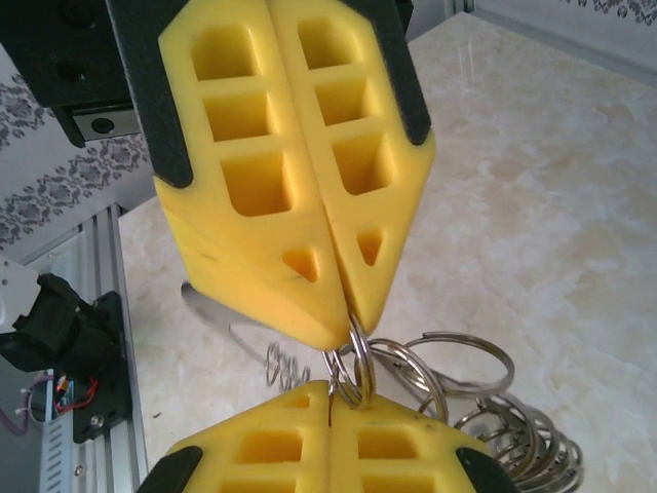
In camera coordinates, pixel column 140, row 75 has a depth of 2.6 inches.
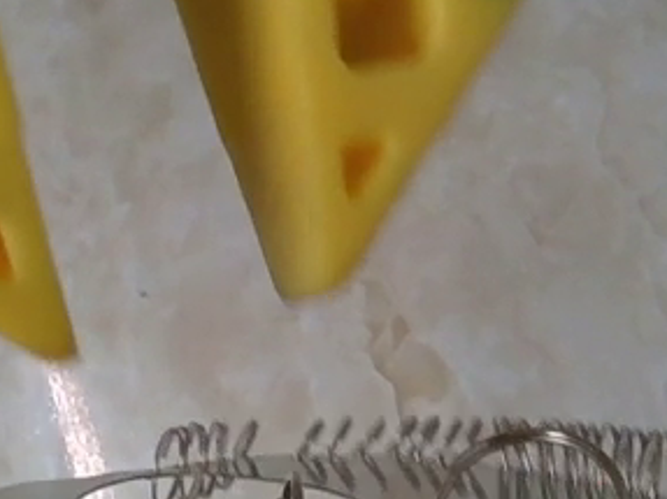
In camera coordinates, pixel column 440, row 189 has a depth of 15.9 inches.
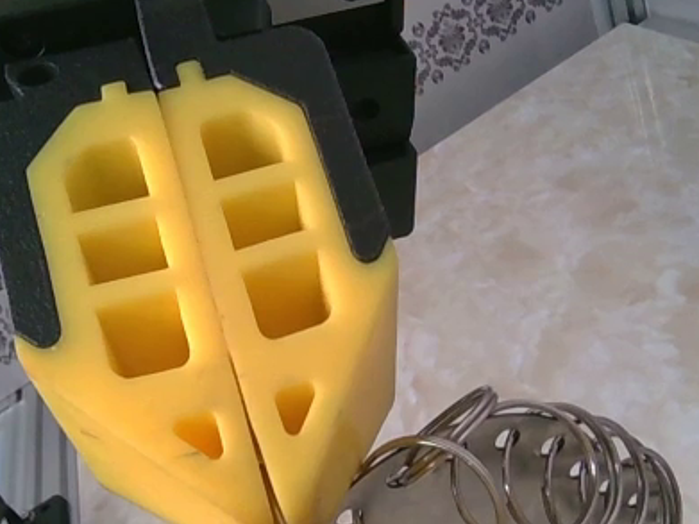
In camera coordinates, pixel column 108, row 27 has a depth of 4.6 inches.
